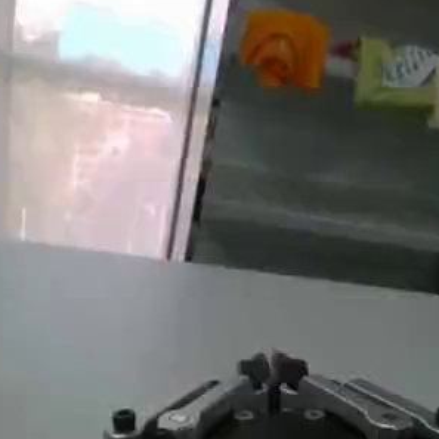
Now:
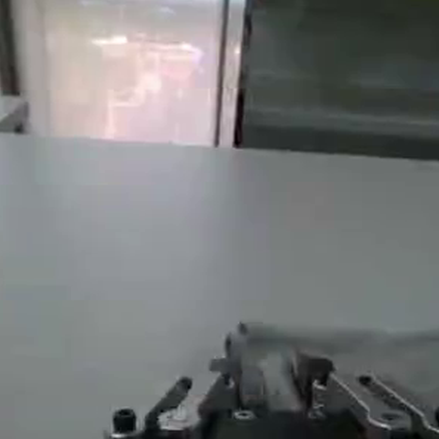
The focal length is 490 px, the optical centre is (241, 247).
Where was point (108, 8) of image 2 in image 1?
[78, 82]
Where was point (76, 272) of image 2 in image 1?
out of view
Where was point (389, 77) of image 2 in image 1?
[349, 176]
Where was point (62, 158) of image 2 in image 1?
out of view
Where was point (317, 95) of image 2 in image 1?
[278, 189]
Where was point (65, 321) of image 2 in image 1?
out of view
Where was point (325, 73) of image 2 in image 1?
[288, 167]
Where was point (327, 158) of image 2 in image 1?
[282, 281]
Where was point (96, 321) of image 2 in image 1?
out of view
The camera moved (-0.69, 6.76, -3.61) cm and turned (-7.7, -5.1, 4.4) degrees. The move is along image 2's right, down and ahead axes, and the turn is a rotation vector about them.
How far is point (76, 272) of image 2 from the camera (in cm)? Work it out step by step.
In image 1: out of view, so can't triangulate
Estimated depth ≈ 32.6 cm
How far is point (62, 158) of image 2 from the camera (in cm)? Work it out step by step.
In image 1: out of view, so can't triangulate
Estimated depth ≈ 51.9 cm
